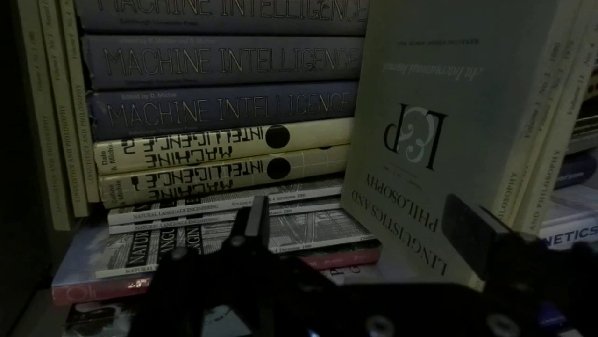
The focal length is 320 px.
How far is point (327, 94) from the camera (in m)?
0.299
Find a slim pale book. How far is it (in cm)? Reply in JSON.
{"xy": [451, 80], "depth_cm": 19.6}
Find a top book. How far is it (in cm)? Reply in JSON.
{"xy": [140, 17], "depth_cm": 23.3}
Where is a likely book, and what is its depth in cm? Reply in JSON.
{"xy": [133, 155], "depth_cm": 26.4}
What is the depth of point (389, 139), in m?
0.257
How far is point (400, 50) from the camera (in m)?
0.241
